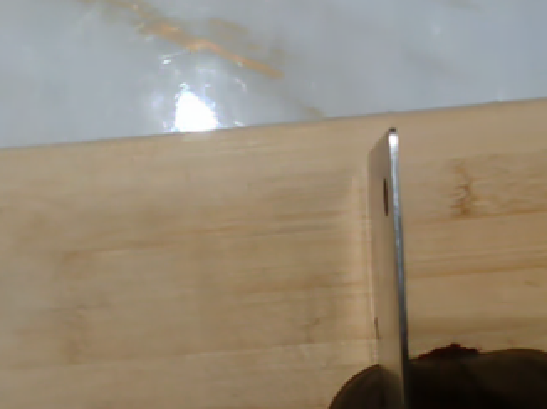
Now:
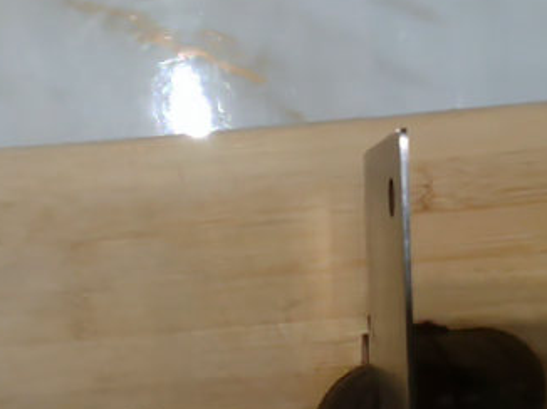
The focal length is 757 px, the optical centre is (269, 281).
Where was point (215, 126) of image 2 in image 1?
[225, 124]
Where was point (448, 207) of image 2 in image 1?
[491, 210]
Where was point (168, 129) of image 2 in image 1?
[174, 128]
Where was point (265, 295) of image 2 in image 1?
[283, 312]
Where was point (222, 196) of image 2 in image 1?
[234, 201]
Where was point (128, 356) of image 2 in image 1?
[128, 382]
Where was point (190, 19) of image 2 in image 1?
[198, 7]
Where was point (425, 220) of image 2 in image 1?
[465, 226]
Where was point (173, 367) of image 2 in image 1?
[179, 395]
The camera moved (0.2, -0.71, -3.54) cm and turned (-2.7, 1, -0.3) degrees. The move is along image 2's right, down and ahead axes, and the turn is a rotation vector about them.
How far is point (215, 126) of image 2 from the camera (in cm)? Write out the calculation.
Same point in image 1: (225, 124)
Lens distortion: small
Corrected for the turn = (225, 124) rotated by (2.7, -1, 0.3) degrees = (212, 86)
Parallax in y = 86 - 126 = -40 px
Pixels from centre = 86 - 281 = -195 px
Depth = (focal length × move down - pixels from centre × move ahead) / parallax = (757 × (-0.71) - (-195) × (-3.54)) / (-40) = (-537.47 - 690.3) / (-40) = -1227.77 / (-40) = 30.7 cm
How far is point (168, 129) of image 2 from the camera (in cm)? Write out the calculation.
Same point in image 1: (174, 128)
Lens distortion: small
Corrected for the turn = (174, 128) rotated by (2.7, -1, 0.3) degrees = (160, 90)
Parallax in y = 90 - 129 = -39 px
Pixels from centre = 90 - 281 = -191 px
Depth = (focal length × move down - pixels from centre × move ahead) / parallax = (757 × (-0.71) - (-191) × (-3.54)) / (-39) = (-537.47 - 676.14) / (-39) = -1213.61 / (-39) = 31.1 cm
